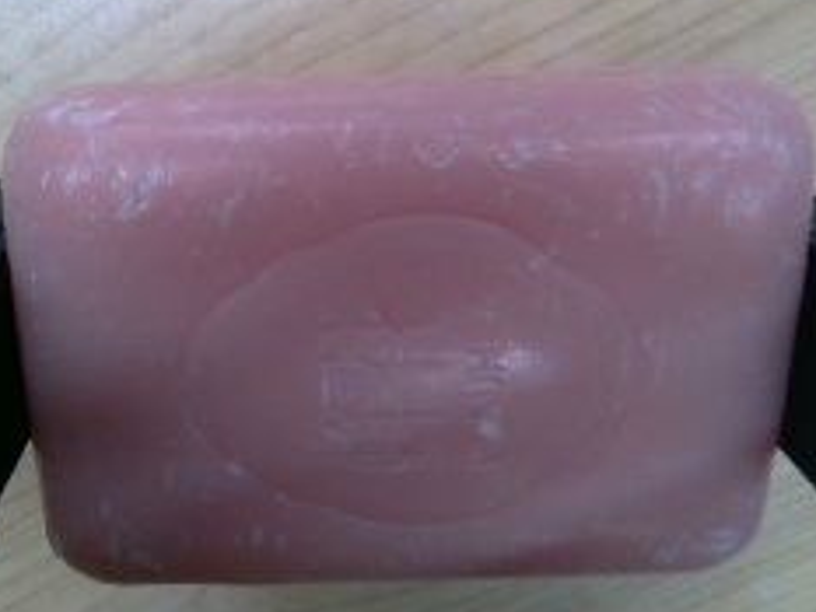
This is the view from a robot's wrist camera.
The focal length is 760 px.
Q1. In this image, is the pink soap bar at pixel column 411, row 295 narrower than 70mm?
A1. Yes

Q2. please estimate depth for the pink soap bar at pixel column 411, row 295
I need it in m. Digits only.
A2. 0.071

